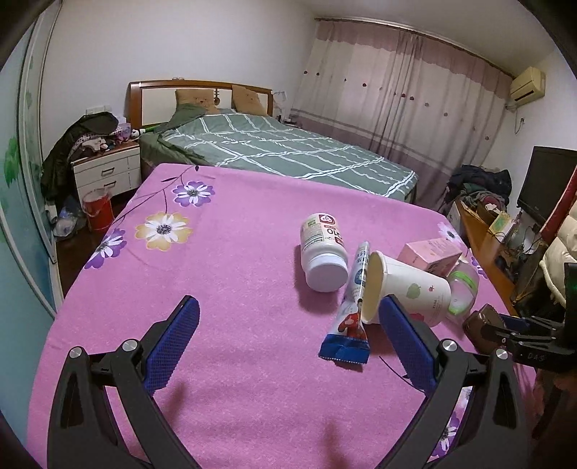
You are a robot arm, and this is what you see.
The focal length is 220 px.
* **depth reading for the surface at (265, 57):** 2.16 m
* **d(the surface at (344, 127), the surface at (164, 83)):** 2.38 m
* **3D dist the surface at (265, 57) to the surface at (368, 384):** 3.19 m
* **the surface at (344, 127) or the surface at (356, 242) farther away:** the surface at (344, 127)
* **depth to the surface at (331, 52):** 2.41 m
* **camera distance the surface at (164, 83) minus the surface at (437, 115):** -0.57 m
